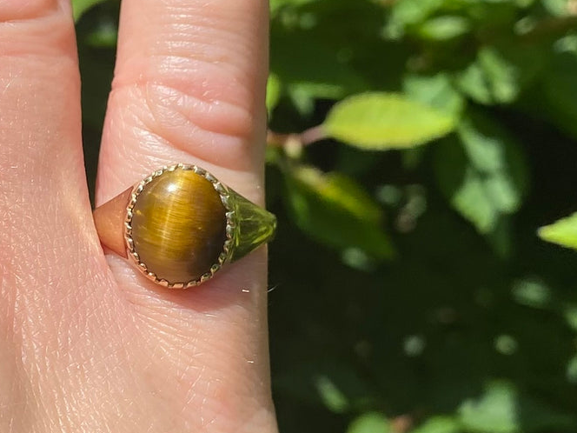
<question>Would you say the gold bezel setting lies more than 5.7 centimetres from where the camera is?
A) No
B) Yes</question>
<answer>B) Yes</answer>
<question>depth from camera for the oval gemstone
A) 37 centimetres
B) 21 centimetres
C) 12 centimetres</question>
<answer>C) 12 centimetres</answer>
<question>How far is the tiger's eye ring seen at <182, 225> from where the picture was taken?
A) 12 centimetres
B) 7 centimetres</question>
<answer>A) 12 centimetres</answer>
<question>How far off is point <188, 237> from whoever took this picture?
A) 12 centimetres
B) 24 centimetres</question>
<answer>A) 12 centimetres</answer>
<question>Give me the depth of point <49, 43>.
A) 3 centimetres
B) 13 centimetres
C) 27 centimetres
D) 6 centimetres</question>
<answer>B) 13 centimetres</answer>
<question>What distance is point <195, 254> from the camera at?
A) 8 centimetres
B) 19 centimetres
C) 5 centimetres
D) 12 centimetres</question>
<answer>D) 12 centimetres</answer>
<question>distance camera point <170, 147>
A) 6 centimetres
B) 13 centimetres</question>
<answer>B) 13 centimetres</answer>
